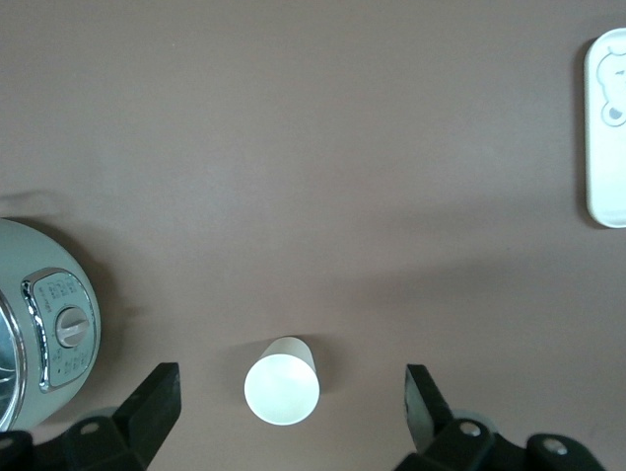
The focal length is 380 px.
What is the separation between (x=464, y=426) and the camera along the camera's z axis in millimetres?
106

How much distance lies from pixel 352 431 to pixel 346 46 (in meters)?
0.466

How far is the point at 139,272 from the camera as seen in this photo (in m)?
0.468

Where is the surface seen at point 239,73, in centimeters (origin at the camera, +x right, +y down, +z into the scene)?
(-8.6, -18.8, 44.6)

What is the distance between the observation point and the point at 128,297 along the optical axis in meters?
0.471

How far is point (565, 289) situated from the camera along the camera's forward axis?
456 mm

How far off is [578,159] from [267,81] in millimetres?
375

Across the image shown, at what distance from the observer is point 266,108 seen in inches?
17.64

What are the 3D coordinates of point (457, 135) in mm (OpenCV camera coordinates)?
(169, -116, 445)

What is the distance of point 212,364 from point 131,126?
304mm

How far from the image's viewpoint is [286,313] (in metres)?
0.468

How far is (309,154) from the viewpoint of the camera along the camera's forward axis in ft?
1.481

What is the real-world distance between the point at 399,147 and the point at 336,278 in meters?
0.172

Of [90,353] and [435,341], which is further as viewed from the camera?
[435,341]

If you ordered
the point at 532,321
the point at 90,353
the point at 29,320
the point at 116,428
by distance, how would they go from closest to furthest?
1. the point at 116,428
2. the point at 29,320
3. the point at 90,353
4. the point at 532,321

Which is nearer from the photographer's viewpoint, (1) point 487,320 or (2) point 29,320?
(2) point 29,320

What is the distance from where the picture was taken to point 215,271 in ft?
1.528

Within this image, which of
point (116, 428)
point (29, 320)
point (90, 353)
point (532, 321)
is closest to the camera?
point (116, 428)

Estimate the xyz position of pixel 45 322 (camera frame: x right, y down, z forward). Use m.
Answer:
(-0.253, 0.082, 0.360)

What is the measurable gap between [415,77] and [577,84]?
187mm

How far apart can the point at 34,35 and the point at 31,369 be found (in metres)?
0.374

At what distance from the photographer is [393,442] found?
1.565 ft

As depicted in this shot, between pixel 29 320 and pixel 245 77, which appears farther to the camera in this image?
pixel 245 77
